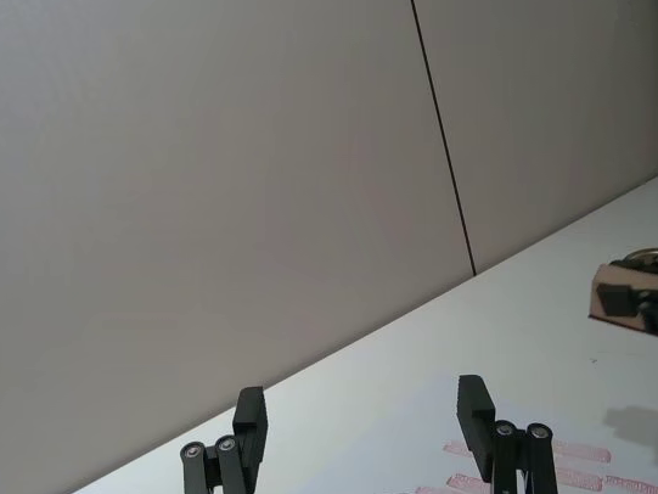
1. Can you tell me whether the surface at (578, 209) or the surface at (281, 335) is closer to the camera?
surface at (281, 335)
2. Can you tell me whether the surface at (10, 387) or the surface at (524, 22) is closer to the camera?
surface at (10, 387)
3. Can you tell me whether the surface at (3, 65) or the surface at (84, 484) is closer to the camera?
surface at (3, 65)
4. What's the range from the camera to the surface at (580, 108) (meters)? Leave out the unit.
0.669
